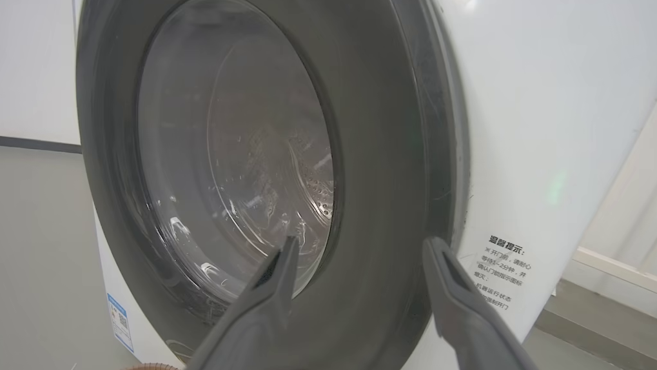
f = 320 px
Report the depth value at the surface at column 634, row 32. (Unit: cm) 14.6 centimetres
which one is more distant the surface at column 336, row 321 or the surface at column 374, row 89 the surface at column 336, row 321
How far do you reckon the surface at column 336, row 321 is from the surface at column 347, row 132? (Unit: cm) 13.0 centimetres
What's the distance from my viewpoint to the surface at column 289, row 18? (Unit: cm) 20.3 centimetres
